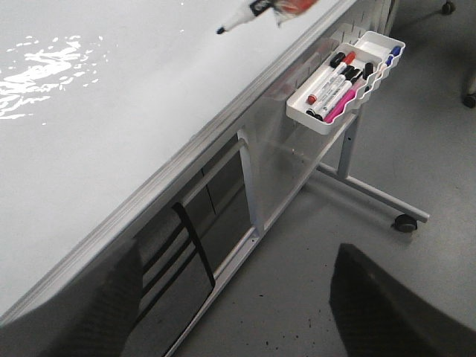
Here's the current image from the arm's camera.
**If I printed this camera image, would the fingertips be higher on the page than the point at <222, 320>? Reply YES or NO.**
YES

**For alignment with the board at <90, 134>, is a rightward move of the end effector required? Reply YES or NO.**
NO

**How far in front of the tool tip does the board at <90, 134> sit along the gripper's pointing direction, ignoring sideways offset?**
21.2 centimeters

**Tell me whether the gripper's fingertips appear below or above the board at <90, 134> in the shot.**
below

